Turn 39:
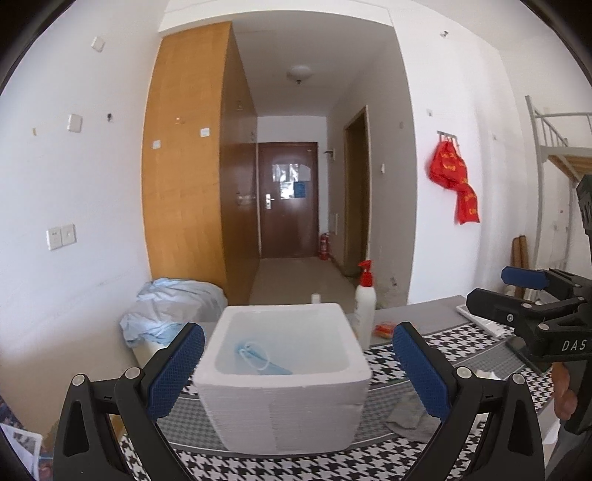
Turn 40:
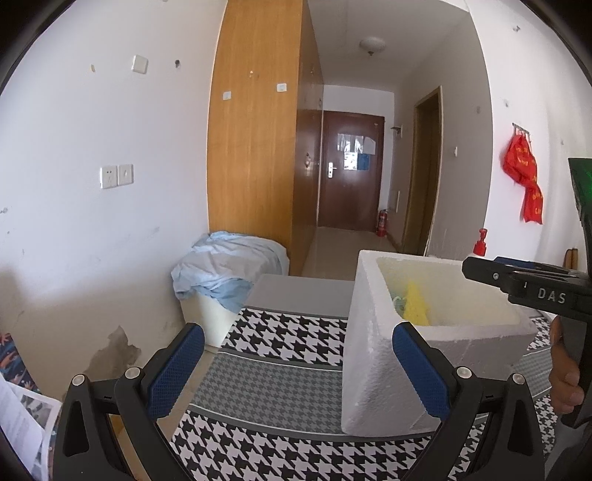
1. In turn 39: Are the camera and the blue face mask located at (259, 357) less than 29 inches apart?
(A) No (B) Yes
(B) Yes
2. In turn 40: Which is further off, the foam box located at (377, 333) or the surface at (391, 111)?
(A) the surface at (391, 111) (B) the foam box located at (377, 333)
(A) the surface at (391, 111)
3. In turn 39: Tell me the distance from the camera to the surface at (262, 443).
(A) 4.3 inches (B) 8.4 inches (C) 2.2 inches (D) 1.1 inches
(B) 8.4 inches
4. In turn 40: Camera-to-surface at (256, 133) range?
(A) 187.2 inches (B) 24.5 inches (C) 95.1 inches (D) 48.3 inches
(D) 48.3 inches
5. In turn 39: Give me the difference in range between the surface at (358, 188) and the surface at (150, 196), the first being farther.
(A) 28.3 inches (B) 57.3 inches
(B) 57.3 inches
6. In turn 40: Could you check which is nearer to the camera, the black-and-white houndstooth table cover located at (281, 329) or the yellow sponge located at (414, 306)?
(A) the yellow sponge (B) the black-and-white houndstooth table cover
(A) the yellow sponge
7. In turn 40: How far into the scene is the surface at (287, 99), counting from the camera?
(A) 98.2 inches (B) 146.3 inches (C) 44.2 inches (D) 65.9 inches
(C) 44.2 inches
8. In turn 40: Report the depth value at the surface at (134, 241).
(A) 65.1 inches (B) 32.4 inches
(B) 32.4 inches
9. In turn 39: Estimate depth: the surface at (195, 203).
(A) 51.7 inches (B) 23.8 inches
(A) 51.7 inches
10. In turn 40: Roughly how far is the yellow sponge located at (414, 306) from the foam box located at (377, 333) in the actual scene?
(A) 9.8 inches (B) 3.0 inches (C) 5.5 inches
(C) 5.5 inches
